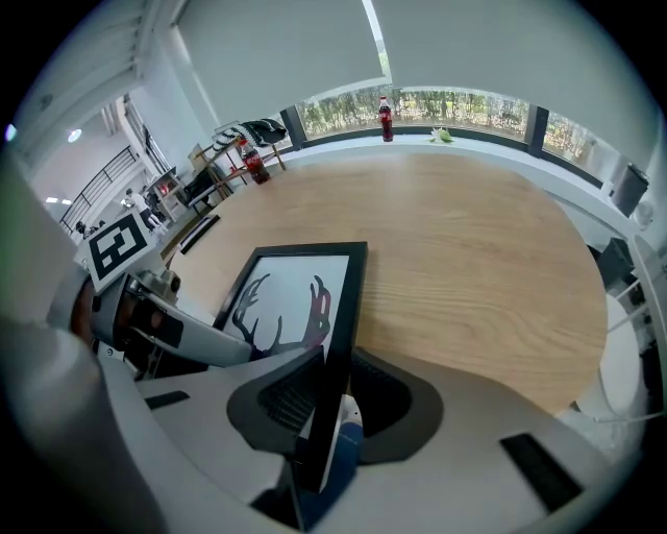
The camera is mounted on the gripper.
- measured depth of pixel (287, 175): 46.3 cm
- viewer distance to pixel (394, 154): 35.3 cm
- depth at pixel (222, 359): 9.7 cm
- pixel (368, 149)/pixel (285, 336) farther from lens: pixel (368, 149)
